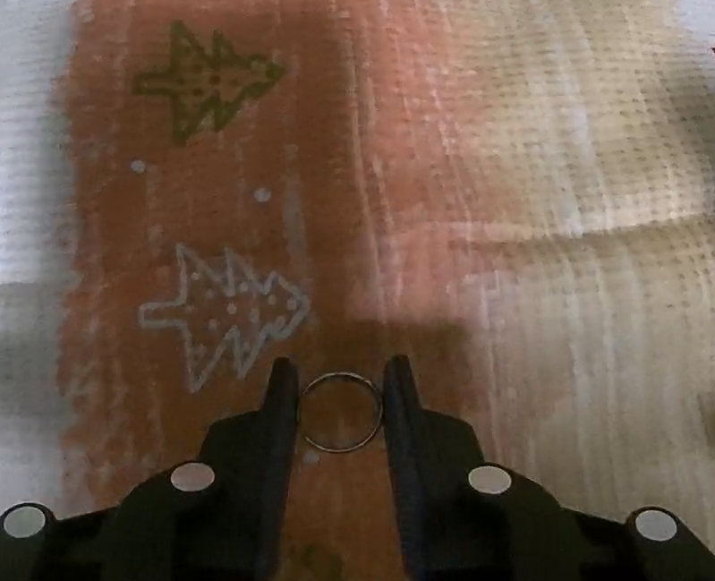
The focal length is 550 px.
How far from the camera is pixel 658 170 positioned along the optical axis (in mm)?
149

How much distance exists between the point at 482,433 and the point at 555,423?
20 millimetres

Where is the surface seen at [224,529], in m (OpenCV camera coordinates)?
(-0.018, 0.034, 0.071)

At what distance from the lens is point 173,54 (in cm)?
14.2

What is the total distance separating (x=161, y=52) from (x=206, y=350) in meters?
0.087

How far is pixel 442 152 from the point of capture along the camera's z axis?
14.5 centimetres

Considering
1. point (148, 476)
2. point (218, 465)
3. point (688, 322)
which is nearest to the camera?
point (218, 465)

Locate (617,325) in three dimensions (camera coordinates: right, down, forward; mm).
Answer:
(72, 11, 140)

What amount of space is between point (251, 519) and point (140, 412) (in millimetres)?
62

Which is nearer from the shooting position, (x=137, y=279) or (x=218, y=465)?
(x=218, y=465)

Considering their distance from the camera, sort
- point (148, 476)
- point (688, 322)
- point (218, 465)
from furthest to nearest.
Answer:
point (688, 322) → point (148, 476) → point (218, 465)

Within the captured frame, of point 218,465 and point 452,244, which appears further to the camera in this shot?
point 452,244

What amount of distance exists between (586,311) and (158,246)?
11.4 cm

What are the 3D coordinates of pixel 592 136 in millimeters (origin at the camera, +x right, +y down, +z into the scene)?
(71, -45, 150)

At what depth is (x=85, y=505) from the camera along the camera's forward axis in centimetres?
11.7

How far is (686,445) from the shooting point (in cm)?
13.5

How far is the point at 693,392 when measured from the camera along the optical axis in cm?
13.8

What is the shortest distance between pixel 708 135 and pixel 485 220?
9.1 cm

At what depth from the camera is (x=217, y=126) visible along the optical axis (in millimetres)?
140

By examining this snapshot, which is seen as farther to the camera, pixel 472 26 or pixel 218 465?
pixel 472 26

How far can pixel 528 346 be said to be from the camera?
13.7 cm

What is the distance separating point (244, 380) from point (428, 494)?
0.063 m

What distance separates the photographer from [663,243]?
145 mm
